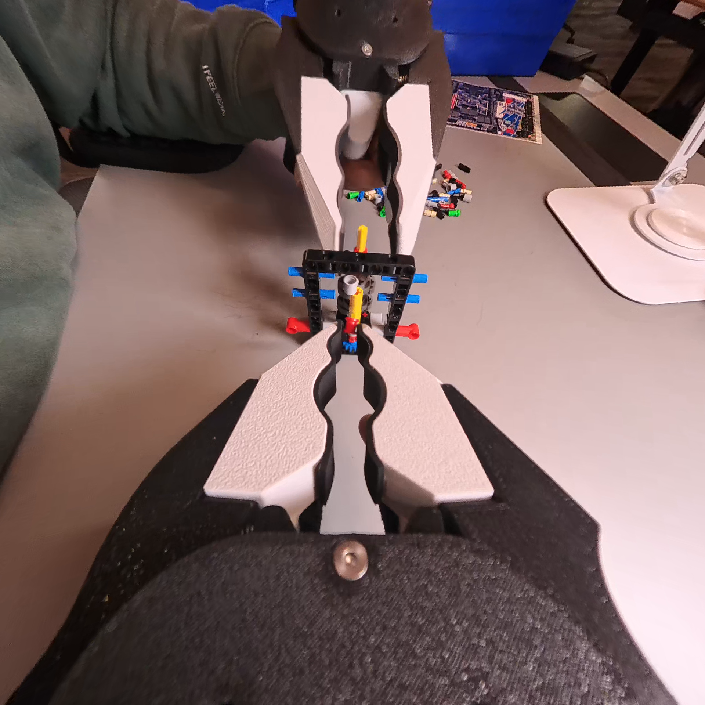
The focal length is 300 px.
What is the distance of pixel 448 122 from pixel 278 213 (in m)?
0.302

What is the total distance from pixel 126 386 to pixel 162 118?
10.78 inches

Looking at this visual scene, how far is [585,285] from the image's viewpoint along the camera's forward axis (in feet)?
0.875

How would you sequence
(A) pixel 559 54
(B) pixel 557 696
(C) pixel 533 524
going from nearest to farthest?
1. (B) pixel 557 696
2. (C) pixel 533 524
3. (A) pixel 559 54

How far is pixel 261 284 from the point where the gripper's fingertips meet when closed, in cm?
13.0

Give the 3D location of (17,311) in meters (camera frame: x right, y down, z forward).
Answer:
(-0.209, -0.025, 0.184)

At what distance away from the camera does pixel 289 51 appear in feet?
0.512

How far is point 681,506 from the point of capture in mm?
176

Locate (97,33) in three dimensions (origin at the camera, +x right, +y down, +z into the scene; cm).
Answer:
(-21.7, -27.1, 25.2)

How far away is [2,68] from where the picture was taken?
0.196m

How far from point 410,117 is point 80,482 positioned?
27.4cm

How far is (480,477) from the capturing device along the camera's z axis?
67 mm

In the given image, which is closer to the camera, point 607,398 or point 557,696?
point 557,696

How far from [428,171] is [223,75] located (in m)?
0.231

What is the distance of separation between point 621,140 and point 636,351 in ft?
1.248

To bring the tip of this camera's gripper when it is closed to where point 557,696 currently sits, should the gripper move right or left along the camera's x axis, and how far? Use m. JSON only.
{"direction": "right", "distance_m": 0.026}

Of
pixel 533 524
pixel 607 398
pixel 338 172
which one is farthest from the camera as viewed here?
pixel 607 398

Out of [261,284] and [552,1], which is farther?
[552,1]

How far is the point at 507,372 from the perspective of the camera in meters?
0.217

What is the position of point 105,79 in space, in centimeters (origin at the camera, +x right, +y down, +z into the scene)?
(-22.7, -25.2, 27.3)

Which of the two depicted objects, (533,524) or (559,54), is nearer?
(533,524)

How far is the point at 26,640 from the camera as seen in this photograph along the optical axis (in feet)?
0.437

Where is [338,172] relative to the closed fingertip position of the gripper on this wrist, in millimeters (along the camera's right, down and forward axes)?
(-8, -81, 4)

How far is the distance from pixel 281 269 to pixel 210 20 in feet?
0.717

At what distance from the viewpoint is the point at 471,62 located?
1.603 ft

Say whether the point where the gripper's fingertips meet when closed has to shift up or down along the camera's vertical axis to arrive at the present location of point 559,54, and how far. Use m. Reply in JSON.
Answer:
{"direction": "up", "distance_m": 0.498}

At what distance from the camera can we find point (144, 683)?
3.8 centimetres
